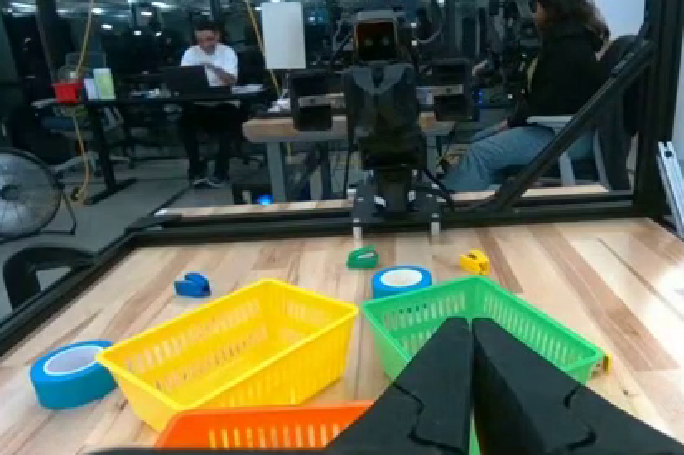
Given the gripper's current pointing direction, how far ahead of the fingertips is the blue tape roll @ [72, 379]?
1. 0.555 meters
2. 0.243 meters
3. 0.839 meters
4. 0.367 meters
2.
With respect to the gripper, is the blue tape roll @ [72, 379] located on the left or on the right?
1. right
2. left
2.
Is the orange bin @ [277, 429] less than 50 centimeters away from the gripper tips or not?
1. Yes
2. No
1.
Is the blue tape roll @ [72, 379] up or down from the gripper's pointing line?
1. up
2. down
2.
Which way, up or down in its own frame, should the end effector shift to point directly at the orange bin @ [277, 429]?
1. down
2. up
1.
